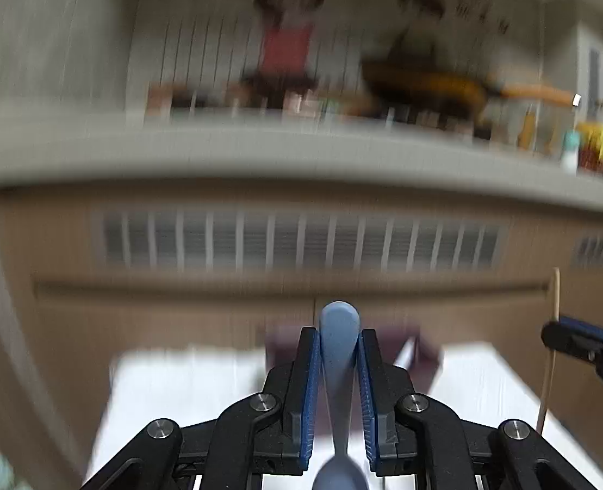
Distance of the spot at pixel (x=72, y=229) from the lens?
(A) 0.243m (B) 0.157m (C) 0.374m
(C)
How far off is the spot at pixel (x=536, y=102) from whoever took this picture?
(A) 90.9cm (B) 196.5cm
(A)
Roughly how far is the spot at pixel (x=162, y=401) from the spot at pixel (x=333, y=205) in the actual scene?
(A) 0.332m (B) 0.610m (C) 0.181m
(A)
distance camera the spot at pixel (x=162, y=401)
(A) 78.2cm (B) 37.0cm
(B)
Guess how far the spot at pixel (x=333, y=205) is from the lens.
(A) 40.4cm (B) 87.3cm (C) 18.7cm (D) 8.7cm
(A)
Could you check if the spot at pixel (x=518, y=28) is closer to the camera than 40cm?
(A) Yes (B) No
(B)
